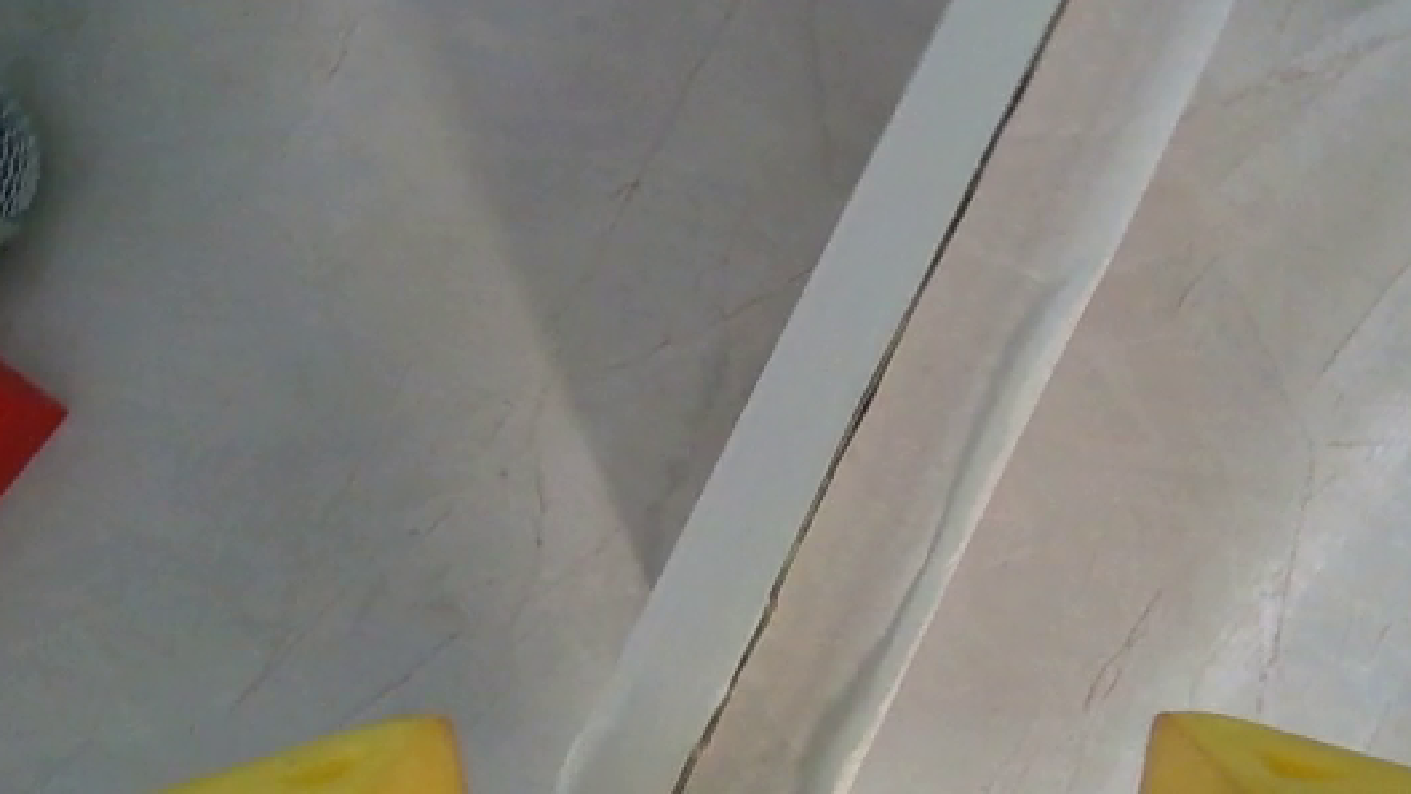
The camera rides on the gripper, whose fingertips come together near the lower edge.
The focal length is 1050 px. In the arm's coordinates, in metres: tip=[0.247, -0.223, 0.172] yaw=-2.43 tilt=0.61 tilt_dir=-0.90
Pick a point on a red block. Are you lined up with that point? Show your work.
Red block: at (4, 418)
Where the gripper would land if lowered vertically: (797, 731)
Gap right in the image ≈ -0.174 m
Gap up in the image ≈ 0.050 m
Image right, in the arm's axes = (cos(yaw), sin(yaw)) = (cos(-2.43), sin(-2.43)) = (-0.757, -0.653)
Image up, in the arm's axes = (-sin(yaw), cos(yaw)) = (0.653, -0.757)
Move = gap right × image right + gap up × image up = -0.174 × (-0.757, -0.653) + 0.050 × (0.653, -0.757) = (0.164, 0.076) m
Target = tip + move = (0.247, -0.223) + (0.164, 0.076) = (0.411, -0.147) m
Length of the move = √(0.164² + 0.076²) = 0.181 m
Lined up (within 0.02 m)? 0.181 ≥ 0.02, so no
